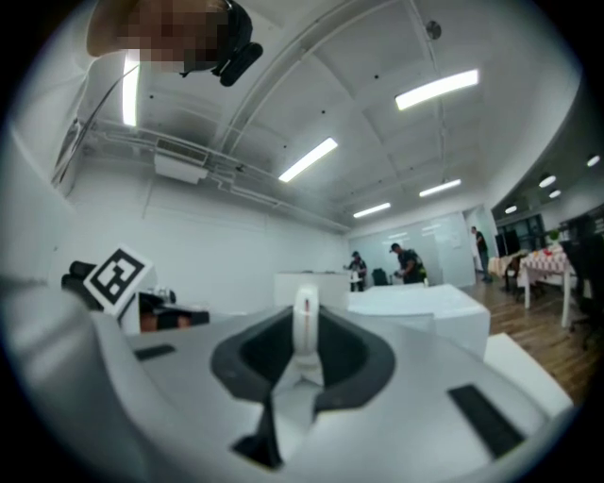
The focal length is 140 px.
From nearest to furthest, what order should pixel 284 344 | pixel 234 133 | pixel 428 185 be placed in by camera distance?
pixel 284 344
pixel 234 133
pixel 428 185

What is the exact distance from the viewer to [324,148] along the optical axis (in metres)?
1.89

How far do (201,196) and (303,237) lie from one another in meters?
2.92

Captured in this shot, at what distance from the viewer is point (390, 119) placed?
2055mm

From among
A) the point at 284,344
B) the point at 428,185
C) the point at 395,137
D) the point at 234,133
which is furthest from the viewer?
the point at 428,185

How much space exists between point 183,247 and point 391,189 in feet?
19.48

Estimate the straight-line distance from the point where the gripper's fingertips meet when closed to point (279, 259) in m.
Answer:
3.54

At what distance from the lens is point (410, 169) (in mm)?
3496

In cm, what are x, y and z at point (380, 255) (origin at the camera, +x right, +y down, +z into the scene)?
(272.3, 63.4, 476.6)

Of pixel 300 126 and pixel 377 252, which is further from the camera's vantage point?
pixel 377 252

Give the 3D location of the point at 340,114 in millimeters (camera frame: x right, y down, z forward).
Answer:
(632, -2240, 2068)

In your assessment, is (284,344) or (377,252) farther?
(377,252)

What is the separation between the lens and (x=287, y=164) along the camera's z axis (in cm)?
334.9

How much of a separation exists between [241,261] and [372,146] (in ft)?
13.04

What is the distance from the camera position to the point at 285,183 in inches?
151.14

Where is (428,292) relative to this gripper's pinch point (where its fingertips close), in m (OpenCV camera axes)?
(0.381, 0.115, 0.227)

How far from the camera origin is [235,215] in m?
3.06

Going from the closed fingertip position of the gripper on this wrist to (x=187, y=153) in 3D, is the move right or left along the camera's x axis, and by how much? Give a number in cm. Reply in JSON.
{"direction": "left", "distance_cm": 192.4}

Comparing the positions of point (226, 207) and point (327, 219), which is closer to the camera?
point (226, 207)

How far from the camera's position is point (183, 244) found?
2.16 m

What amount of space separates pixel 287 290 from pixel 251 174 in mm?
3592

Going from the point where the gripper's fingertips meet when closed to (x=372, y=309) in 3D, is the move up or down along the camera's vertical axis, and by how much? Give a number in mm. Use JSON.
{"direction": "down", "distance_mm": 112}

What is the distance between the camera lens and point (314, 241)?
4650mm

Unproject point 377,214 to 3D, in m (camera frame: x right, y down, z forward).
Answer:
(2.846, -0.906, 5.190)

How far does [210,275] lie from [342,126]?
3.86 m

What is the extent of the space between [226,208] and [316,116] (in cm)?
264.5

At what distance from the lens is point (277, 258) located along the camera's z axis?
11.570 feet
